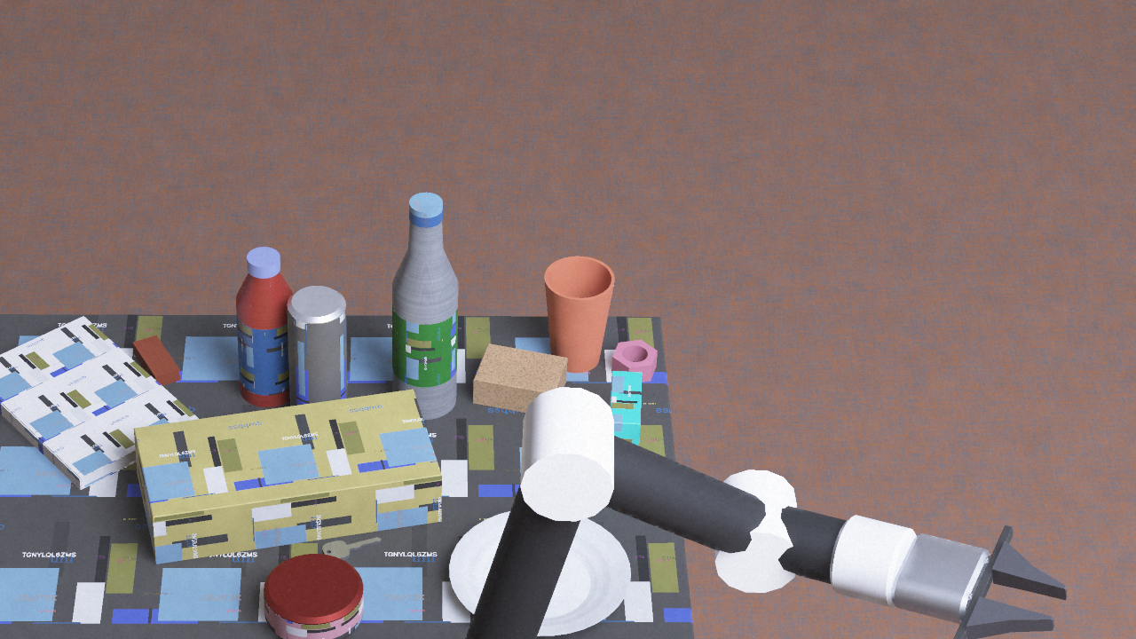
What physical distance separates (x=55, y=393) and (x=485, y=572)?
1.495ft

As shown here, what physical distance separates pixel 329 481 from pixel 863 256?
5.025 feet

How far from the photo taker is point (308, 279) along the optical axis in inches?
148.66

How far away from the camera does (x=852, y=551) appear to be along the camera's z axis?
6.666 feet

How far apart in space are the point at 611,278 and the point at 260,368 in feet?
1.110

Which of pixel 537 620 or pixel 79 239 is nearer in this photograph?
pixel 537 620

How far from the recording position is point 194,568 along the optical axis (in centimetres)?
246.8

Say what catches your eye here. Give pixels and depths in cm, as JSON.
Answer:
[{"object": "can", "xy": [313, 598], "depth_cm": 239.6}, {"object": "nut", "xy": [635, 358], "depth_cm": 270.6}]

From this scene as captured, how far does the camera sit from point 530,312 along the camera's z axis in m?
3.739

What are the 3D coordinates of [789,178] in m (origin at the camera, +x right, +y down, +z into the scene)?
(0.313, -0.199, 3.993)

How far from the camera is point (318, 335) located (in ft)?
8.332

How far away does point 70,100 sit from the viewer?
4073 millimetres

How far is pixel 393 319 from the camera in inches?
101.60

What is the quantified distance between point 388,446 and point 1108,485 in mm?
1309

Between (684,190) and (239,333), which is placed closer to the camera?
(239,333)

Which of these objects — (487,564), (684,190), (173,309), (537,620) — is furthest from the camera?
(684,190)

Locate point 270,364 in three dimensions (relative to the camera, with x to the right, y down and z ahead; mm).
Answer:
(-275, 41, 2603)

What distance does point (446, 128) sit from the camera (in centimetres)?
405.6
